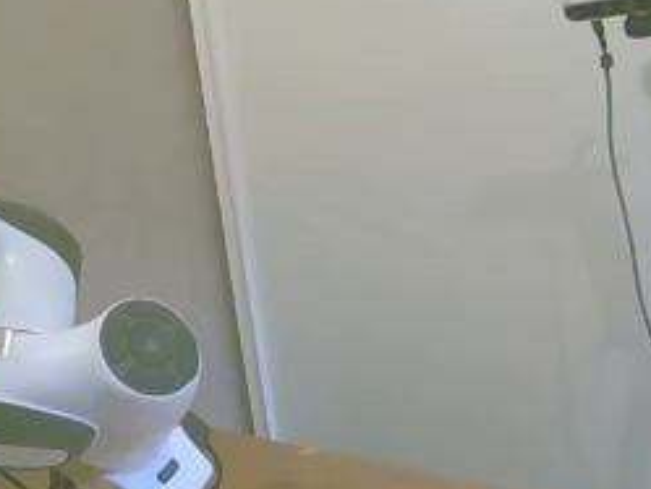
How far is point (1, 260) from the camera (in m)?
0.690
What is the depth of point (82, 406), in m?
0.662
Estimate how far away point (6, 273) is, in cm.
68.7
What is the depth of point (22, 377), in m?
0.652
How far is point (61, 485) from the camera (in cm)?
90.6
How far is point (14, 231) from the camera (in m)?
0.700
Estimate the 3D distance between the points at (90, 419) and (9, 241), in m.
0.134
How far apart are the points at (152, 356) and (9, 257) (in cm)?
12.5
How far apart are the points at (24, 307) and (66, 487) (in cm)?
27.4
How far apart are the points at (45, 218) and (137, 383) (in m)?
0.150
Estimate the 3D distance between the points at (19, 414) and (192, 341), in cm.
12.0
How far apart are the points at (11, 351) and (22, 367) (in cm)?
1.4
